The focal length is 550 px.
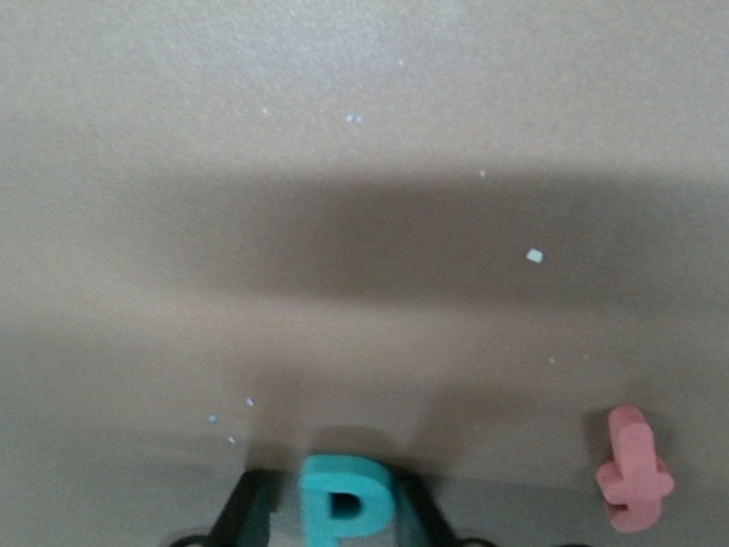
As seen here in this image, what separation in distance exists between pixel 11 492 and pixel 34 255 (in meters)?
0.078

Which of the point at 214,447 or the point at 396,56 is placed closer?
the point at 396,56

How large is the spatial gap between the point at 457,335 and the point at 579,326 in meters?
0.031

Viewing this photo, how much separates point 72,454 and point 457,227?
0.128m

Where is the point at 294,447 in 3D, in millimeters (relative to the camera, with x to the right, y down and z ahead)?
(-20, 49, 151)

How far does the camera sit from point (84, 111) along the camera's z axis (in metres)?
0.129

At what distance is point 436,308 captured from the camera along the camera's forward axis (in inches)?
5.39

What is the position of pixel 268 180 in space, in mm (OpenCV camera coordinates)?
(-23, -22, 131)

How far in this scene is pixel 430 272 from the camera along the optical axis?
0.134 meters

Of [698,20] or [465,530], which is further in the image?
[465,530]

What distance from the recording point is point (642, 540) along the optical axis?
5.99 inches

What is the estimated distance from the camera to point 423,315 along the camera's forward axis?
138 mm

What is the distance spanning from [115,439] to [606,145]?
0.151 m

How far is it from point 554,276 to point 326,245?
0.056 meters

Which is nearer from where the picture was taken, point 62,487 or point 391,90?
point 391,90

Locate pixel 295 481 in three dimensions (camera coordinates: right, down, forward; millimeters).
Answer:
(-20, 60, 154)

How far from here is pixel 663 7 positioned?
11.6cm

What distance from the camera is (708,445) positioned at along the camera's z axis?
0.467 ft

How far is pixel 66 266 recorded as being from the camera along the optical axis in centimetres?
14.0

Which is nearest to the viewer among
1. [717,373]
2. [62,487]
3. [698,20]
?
[698,20]

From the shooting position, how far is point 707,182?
124mm

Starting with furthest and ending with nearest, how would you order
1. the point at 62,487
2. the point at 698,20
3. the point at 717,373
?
the point at 62,487 > the point at 717,373 > the point at 698,20

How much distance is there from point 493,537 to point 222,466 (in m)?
0.081
